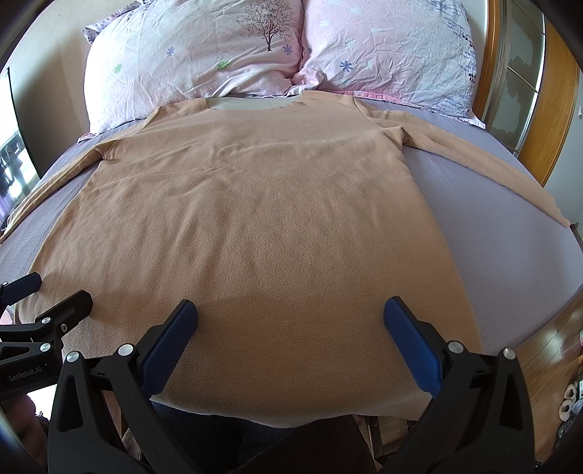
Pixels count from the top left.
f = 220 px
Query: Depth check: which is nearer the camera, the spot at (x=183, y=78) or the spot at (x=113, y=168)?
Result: the spot at (x=113, y=168)
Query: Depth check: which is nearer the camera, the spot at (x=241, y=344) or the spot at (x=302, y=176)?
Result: the spot at (x=241, y=344)
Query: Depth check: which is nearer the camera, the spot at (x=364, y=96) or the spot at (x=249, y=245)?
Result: the spot at (x=249, y=245)
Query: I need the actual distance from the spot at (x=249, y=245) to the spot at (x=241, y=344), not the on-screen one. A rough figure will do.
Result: approximately 62mm
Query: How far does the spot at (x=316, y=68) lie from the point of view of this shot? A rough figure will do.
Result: approximately 349mm
